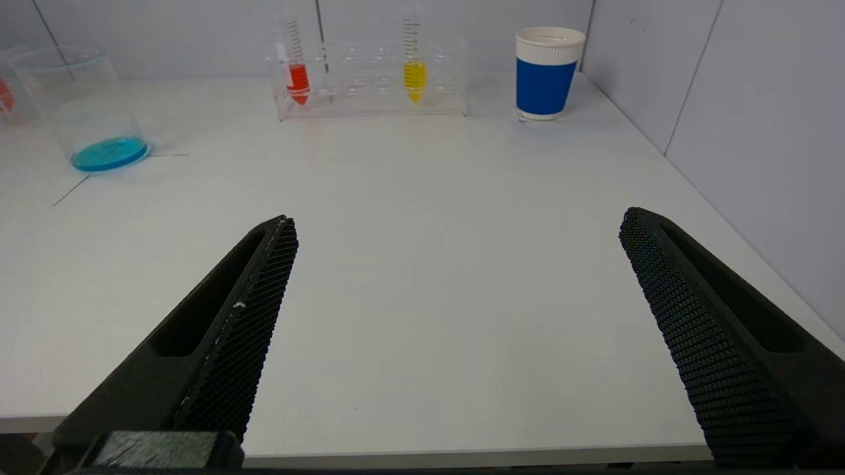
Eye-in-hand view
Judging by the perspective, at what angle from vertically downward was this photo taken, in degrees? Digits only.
52
